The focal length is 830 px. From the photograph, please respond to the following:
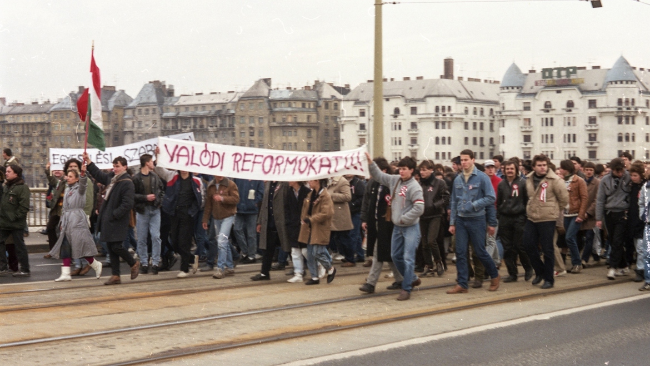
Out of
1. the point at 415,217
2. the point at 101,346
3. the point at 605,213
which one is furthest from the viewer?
the point at 605,213

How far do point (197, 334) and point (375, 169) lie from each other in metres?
3.78

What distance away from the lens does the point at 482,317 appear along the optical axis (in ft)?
31.3

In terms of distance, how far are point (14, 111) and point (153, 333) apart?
59079mm

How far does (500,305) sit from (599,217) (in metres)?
3.45

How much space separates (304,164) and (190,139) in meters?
4.62

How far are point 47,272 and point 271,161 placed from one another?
447cm

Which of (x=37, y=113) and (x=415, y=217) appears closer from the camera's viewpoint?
(x=415, y=217)

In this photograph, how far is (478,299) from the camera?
35.4ft

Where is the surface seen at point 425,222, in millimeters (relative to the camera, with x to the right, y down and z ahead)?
(1579, 626, 13047)

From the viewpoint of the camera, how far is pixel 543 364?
7238mm

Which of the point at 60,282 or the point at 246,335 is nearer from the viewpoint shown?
the point at 246,335

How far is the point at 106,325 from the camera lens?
883 centimetres

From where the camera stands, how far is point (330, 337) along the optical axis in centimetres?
830

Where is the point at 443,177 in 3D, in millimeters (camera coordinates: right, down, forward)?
(2139, -105, 14938)

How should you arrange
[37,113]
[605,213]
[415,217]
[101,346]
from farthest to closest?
[37,113]
[605,213]
[415,217]
[101,346]

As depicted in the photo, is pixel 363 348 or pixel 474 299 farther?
pixel 474 299

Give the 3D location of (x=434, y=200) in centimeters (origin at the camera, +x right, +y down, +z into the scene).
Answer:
(171, 27, 1288)

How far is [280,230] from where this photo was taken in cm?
1255

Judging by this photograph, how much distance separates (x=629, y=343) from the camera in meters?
8.16

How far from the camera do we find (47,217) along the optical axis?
699 inches

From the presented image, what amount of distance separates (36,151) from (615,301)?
43.8m

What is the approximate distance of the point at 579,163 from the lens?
15.9 metres
